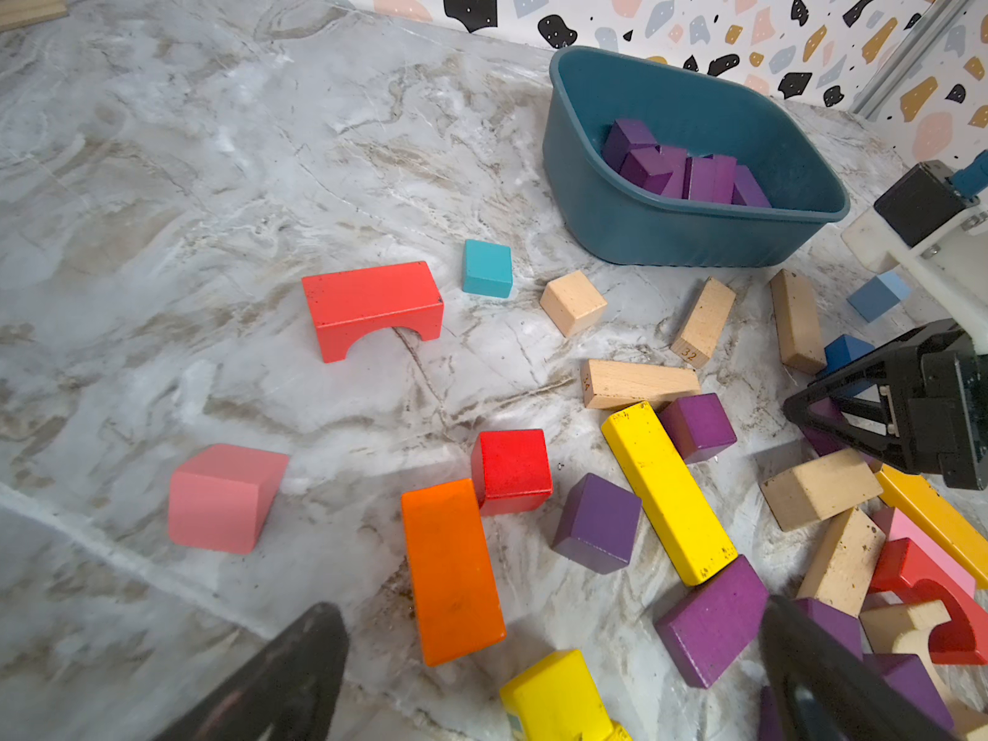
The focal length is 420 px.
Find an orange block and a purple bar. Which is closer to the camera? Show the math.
Orange block: pixel (455, 593), depth ≈ 14.9 cm
Purple bar: pixel (706, 631), depth ≈ 18.8 cm
Compare the depths: 14.9 < 18.8
Answer: orange block
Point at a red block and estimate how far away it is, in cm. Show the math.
Pixel: (368, 299)
Endpoints: (313, 321), (438, 292)
Size in the image = sqrt((438 - 313)^2 + (321 - 292)^2) = 128 px
Real size ≈ 5.6 cm
Distance = focal length * real size / size in the image = 420 * 5.6 / 128 = 18.4 cm
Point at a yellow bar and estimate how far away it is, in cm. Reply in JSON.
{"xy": [693, 538], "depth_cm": 20.7}
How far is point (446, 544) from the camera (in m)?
0.15
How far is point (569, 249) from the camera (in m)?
0.30
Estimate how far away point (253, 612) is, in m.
0.15
